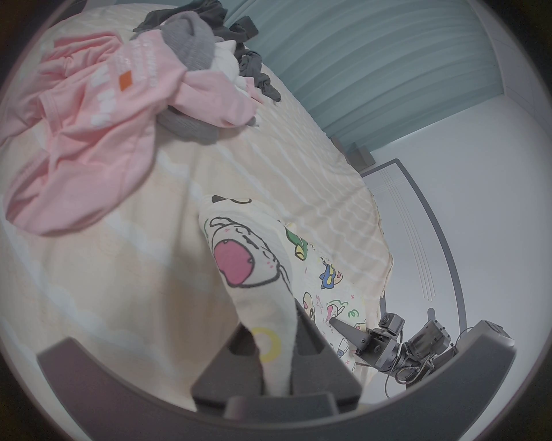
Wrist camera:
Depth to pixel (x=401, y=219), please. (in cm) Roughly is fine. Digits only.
80
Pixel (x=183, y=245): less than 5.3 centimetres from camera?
Nope.
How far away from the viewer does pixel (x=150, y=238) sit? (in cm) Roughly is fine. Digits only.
10
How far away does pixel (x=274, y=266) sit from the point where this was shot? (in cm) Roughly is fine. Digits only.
7
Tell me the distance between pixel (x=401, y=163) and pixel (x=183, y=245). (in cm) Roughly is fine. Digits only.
153
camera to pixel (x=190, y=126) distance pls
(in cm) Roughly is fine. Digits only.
13
